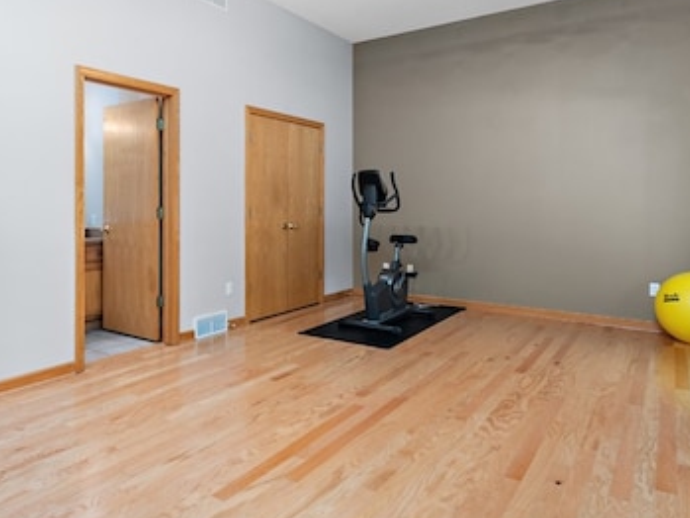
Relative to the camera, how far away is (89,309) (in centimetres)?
506

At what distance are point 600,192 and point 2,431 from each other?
525cm

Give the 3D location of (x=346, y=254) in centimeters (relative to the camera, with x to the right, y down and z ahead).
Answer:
(0, -9, 687)

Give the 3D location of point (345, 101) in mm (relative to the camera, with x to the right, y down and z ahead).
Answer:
(-19, -2002, 6641)

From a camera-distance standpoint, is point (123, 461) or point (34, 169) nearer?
point (123, 461)

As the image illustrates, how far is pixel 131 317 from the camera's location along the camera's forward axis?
4.74 m

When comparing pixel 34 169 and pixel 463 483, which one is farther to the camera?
pixel 34 169

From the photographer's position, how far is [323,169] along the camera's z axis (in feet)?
20.8

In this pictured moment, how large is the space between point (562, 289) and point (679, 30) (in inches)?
103

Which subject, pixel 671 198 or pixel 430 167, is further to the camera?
pixel 430 167

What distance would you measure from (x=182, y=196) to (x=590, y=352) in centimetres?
355

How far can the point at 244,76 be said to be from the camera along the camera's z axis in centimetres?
503

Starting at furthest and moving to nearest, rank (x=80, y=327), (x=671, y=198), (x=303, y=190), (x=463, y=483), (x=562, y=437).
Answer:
1. (x=303, y=190)
2. (x=671, y=198)
3. (x=80, y=327)
4. (x=562, y=437)
5. (x=463, y=483)

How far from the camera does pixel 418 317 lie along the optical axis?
18.4 ft

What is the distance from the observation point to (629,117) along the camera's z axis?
5215 mm

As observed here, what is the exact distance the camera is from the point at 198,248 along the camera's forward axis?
15.5 ft

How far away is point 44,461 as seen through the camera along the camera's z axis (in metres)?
2.49

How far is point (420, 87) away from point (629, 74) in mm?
2139

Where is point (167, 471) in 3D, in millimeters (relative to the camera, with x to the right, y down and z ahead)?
(-797, 928, 2432)

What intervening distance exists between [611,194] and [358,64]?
3.31 m

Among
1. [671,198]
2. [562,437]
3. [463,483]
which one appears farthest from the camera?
[671,198]

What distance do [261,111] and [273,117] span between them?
22 cm

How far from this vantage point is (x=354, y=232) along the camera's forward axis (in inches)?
274
